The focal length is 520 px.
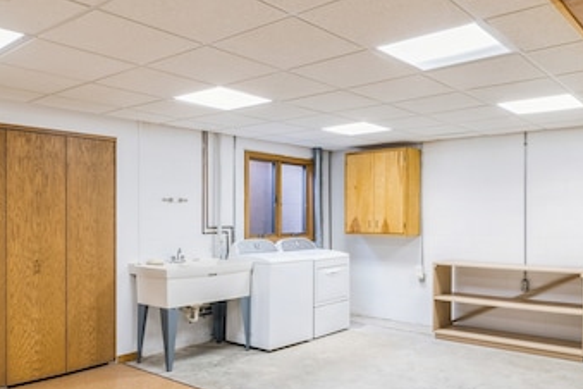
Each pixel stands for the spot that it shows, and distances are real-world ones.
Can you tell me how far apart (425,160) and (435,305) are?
1845 mm

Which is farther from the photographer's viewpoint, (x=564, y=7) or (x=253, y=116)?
(x=253, y=116)

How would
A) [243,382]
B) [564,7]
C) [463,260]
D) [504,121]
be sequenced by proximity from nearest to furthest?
[564,7] < [243,382] < [504,121] < [463,260]

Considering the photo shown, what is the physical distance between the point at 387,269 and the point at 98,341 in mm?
3812

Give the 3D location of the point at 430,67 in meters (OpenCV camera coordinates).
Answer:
(0.90, -0.81, 3.42)

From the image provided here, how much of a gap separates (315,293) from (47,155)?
10.2ft

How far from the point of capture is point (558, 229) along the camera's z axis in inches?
222

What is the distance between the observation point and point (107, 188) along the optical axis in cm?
498

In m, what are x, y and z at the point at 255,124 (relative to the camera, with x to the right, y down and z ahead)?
(-0.37, -0.71, 5.46)

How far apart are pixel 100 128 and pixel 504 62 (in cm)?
356

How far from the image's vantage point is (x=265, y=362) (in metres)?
5.00

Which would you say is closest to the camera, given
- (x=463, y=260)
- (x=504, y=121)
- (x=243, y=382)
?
(x=243, y=382)

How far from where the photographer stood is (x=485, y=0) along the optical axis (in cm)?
235

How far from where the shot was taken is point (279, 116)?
4987 millimetres

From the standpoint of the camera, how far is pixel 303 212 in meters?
7.39

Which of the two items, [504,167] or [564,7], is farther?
[504,167]

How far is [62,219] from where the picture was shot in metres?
4.65

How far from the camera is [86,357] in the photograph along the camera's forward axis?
4761 millimetres

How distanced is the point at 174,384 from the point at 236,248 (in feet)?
6.22

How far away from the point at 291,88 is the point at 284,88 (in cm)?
5

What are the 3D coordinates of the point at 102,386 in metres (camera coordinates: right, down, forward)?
(-1.58, 1.61, 4.28)

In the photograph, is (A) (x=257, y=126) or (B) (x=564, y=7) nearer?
(B) (x=564, y=7)

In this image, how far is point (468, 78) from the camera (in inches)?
143
